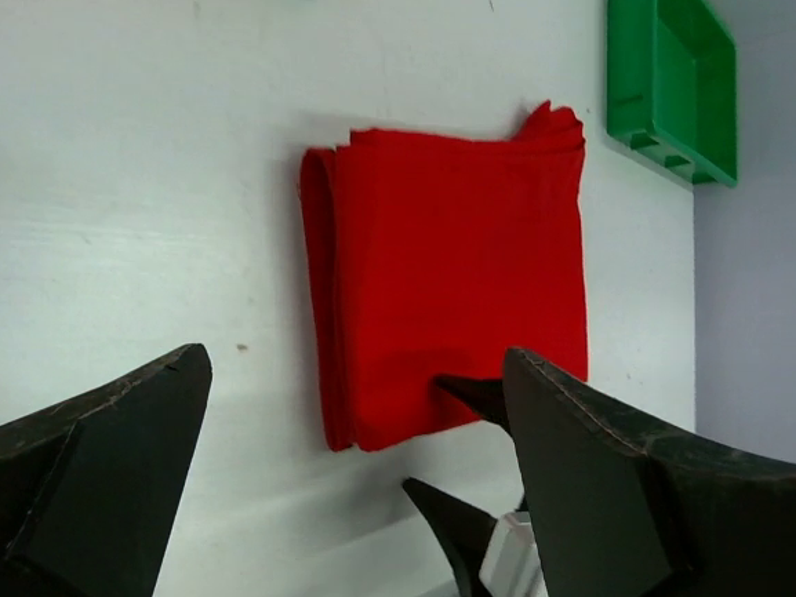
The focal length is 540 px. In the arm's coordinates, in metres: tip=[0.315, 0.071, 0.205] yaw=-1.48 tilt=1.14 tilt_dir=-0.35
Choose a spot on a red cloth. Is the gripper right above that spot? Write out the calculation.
Red cloth: pixel (446, 239)
Going straight down, the gripper lands at: (128, 352)
Error right in the picture ≈ 0.220 m
Error up in the picture ≈ 0.084 m
Picture right, in the arm's axes = (cos(yaw), sin(yaw)) = (cos(-1.48), sin(-1.48)) = (0.091, -0.996)
Picture up, in the arm's axes = (-sin(yaw), cos(yaw)) = (0.996, 0.091)
Move = error right × picture right + error up × picture up = 0.220 × (0.091, -0.996) + 0.084 × (0.996, 0.091) = (0.104, -0.211) m
Goal = tip + move = (0.315, 0.071) + (0.104, -0.211) = (0.419, -0.140) m
Distance to move = √(0.104² + (-0.211)²) = 0.235 m
Lined up (within 0.02 m)? 0.235 ≥ 0.02, so no
